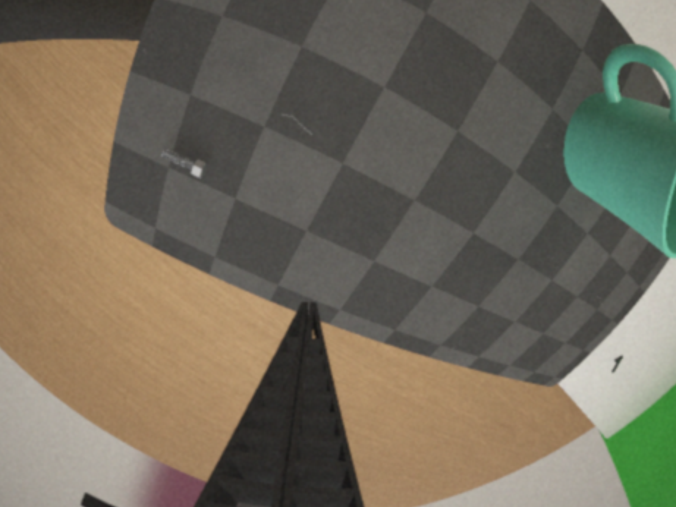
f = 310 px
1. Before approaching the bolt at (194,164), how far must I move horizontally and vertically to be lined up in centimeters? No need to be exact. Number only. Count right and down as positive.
[-7, -6]
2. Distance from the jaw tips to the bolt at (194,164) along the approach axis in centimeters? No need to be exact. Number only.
5
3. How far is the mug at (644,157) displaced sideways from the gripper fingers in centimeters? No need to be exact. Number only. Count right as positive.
17
